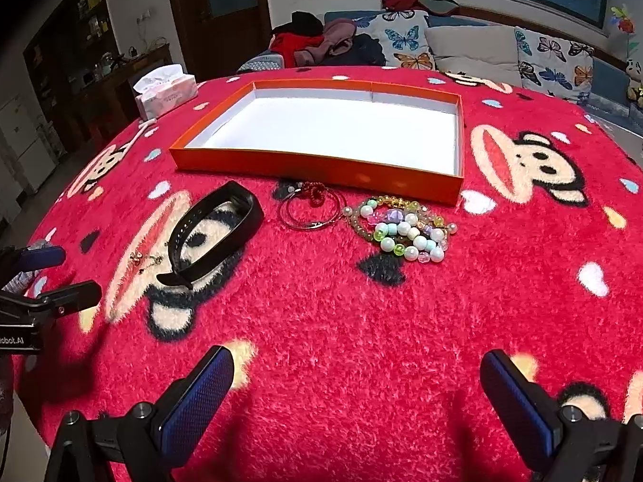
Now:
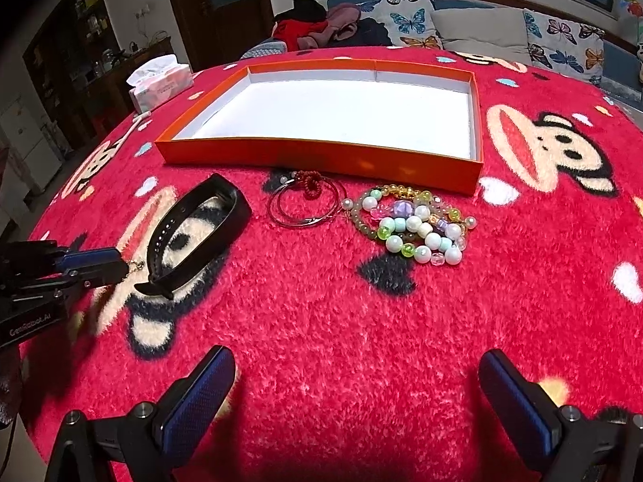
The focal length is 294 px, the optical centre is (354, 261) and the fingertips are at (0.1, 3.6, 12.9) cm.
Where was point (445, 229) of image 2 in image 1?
[430, 233]
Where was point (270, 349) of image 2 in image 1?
[284, 329]
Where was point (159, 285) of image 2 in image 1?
[180, 275]
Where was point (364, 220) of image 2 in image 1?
[362, 225]
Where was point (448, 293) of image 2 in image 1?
[432, 284]
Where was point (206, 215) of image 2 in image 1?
[220, 217]
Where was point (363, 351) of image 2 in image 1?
[363, 329]
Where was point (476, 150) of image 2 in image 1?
[459, 167]
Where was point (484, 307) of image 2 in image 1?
[462, 296]
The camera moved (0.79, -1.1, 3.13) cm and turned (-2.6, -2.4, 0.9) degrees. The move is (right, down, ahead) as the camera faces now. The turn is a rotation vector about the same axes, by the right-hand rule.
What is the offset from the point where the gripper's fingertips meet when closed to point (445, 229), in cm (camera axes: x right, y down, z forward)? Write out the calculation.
Same point in image 1: (430, 233)
Lens distortion: small
Corrected for the turn = (430, 233) rotated by (2.6, 2.4, -0.9) degrees = (443, 218)
Parallax in y = 218 - 229 = -11 px
Pixels from centre = 218 - 261 = -43 px
Depth = (focal length * move down - pixels from centre * move ahead) / parallax = (294 * (-1.1) - (-43) * 3.13) / (-11) = (-323.4 - (-134.59)) / (-11) = -188.81 / (-11) = 17.2 cm
Right of the camera ≈ 5.5 cm
Down from the camera ≈ -1.9 cm
From the fingertips = (right, down, depth) - fingertips = (5.5, -1.9, 17.2) - (0.1, 3.6, 12.9) = (5.4, -5.5, 4.3) cm
Between the fingers? no
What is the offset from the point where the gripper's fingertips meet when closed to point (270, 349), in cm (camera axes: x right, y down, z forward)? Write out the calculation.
Same point in image 1: (284, 329)
Lens distortion: too large to triangulate
Depth ≈ 13.5 cm
Right of the camera ≈ -4.1 cm
Down from the camera ≈ 4.3 cm
From the fingertips = (right, down, depth) - fingertips = (-4.1, 4.3, 13.5) - (0.1, 3.6, 12.9) = (-4.2, 0.7, 0.6) cm
Between the fingers? maybe
